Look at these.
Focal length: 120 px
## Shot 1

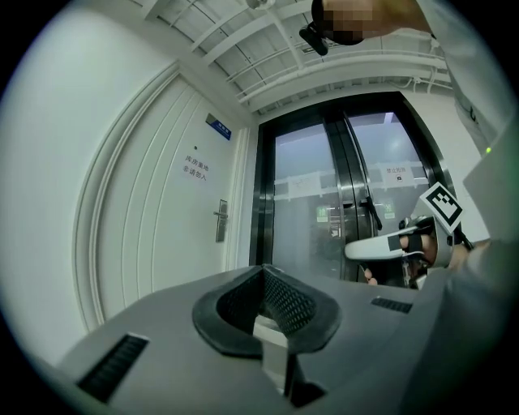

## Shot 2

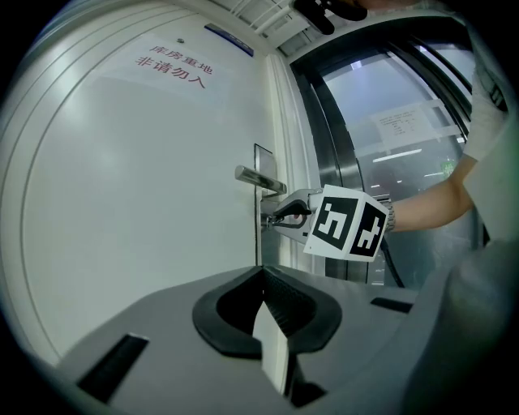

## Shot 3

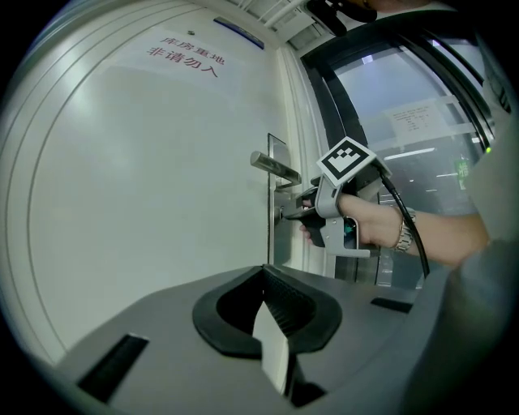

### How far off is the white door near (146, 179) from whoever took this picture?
13 cm

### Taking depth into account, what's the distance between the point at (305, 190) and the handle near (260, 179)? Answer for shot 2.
8 cm

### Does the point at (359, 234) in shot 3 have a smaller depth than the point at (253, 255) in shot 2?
yes

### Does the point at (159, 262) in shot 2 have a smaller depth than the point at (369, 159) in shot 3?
no

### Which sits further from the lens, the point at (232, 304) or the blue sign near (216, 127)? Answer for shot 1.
the blue sign near (216, 127)

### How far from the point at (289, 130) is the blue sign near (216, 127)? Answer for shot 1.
90 cm

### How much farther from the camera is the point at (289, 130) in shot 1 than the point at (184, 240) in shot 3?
123 cm

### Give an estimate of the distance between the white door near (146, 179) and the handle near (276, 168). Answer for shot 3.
19 cm

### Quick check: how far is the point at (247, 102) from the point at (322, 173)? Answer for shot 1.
131 cm

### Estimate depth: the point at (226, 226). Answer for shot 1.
97 cm

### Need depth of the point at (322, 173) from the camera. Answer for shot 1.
105 cm

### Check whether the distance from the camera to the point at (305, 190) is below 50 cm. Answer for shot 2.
yes

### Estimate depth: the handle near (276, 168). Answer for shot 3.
19 cm

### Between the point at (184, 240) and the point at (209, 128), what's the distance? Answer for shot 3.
19 cm

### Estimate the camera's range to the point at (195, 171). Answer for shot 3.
17 cm

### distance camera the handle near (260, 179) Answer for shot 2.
20 cm

